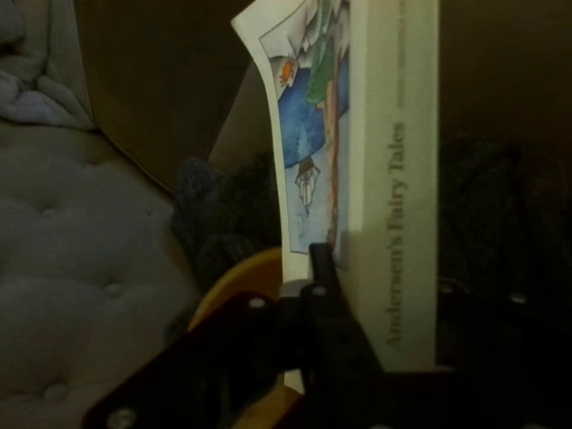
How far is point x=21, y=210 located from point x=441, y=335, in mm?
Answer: Around 627 mm, point to point.
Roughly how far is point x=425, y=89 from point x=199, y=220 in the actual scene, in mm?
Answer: Roughly 387 mm.
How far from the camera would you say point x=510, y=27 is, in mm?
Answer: That's 356 mm.
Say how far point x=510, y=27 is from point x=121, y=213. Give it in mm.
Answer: Approximately 525 mm.
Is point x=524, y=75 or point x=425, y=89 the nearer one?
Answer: Looks like point x=425, y=89.
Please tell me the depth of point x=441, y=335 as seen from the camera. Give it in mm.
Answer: 115 mm from the camera.
